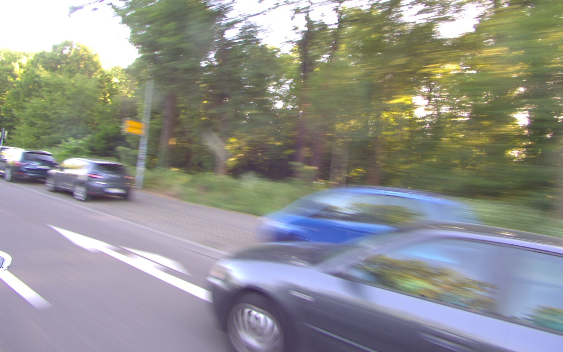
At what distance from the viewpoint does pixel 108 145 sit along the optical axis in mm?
21108

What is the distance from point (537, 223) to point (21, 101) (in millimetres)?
42737

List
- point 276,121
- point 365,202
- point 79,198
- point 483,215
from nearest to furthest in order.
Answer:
point 365,202
point 483,215
point 79,198
point 276,121

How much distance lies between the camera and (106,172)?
1014 cm

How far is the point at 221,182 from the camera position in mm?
15097

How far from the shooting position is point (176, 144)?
734 inches

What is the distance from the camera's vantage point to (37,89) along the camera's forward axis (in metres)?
30.9

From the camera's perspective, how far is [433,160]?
11712mm

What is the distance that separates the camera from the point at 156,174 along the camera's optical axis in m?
18.4

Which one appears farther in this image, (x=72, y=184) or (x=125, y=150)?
(x=125, y=150)

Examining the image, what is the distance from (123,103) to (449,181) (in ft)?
108

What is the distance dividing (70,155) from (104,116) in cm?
1079

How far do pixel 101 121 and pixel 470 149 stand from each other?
32517 mm

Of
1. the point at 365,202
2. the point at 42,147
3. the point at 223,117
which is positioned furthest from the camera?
the point at 42,147

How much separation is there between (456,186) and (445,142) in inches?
86.9

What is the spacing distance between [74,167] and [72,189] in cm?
84

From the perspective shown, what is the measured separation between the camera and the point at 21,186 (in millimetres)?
12346

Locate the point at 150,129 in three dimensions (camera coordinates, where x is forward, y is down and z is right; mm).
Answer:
(19028, -3428, -8691)

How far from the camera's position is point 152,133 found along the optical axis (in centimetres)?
1922

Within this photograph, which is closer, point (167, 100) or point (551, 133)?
point (551, 133)

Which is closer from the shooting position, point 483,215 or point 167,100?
point 483,215

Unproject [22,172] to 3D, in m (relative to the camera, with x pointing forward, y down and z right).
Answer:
(12.45, -0.46, -11.21)

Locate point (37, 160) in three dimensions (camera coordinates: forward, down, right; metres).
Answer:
(13.01, -1.03, -11.03)
